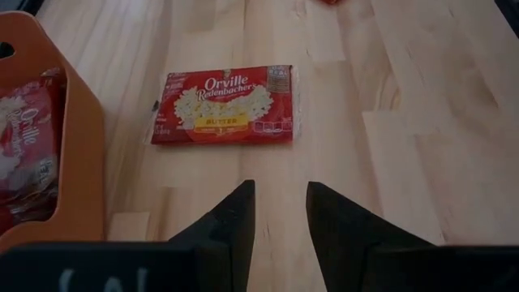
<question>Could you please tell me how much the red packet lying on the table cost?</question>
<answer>I'm sorry, but the photo doesn't show what the packet cost.</answer>
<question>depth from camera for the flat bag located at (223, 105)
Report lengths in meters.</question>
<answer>Approx. 0.299 metres</answer>
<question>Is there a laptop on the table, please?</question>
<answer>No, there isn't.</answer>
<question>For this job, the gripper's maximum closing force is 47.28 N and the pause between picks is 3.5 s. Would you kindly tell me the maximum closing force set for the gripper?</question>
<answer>The maximum closing force is set to 47.28 N.</answer>
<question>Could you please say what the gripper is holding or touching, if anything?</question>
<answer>The gripper doesn't appear to be holding or touching anything.</answer>
